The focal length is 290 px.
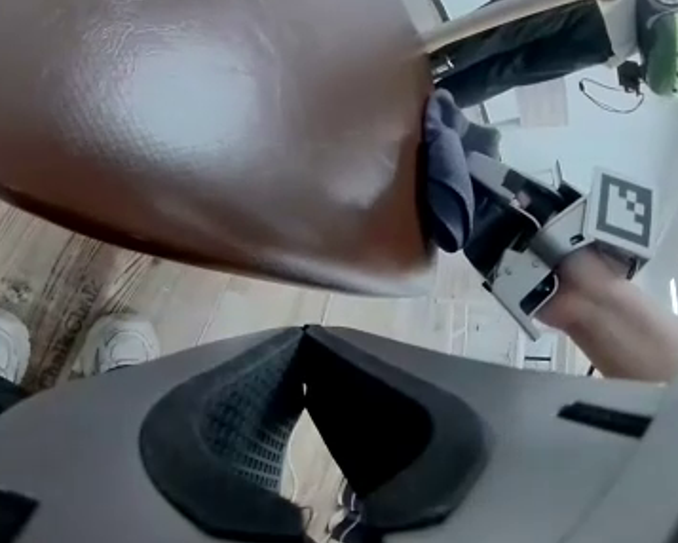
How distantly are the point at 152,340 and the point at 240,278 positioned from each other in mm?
212

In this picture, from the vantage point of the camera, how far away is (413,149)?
234 millimetres

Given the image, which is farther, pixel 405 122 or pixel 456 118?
pixel 456 118

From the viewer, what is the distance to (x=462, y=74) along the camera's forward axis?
2.890ft

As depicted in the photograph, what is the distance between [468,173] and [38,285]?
566 millimetres

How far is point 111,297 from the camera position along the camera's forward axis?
38.8 cm

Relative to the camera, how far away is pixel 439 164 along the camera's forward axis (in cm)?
23.0

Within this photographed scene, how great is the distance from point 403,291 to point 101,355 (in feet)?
1.438

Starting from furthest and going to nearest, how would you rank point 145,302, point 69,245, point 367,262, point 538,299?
1. point 145,302
2. point 69,245
3. point 538,299
4. point 367,262

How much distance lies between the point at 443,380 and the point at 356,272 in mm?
101

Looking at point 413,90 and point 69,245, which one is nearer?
point 413,90

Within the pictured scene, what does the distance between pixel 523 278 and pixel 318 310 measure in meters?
0.613

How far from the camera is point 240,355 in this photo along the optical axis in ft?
0.291

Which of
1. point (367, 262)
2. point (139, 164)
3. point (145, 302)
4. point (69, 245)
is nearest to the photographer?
point (139, 164)

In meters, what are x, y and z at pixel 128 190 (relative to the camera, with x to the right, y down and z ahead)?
(-0.066, -0.022, 0.073)

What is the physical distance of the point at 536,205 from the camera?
0.222m

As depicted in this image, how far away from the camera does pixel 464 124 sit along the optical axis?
0.268m

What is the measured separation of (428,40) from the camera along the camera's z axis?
296mm

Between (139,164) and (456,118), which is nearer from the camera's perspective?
(139,164)

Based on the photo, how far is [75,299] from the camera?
1.126 ft

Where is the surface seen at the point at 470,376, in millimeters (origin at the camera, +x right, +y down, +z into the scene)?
(36, 30, 78)

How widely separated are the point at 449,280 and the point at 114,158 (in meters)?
1.807

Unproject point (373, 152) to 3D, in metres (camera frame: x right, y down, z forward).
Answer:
(0.025, -0.079, 0.182)
